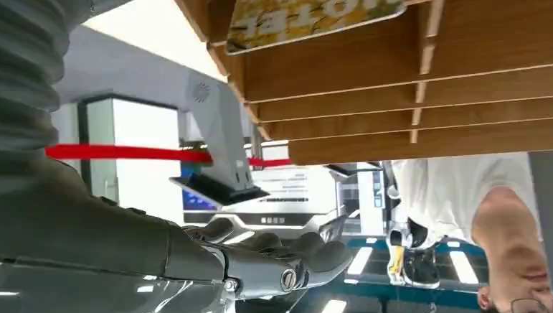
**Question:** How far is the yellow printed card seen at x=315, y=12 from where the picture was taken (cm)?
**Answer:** I'd estimate 9.5 cm.

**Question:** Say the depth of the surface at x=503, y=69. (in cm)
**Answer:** Maybe 14.9 cm.

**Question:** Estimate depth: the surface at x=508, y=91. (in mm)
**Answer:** About 168 mm from the camera.

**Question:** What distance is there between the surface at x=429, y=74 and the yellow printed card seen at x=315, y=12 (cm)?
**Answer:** Approximately 9.1 cm.

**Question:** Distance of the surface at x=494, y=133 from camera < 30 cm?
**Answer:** yes

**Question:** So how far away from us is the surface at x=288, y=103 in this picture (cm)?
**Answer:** Maybe 20.4 cm.

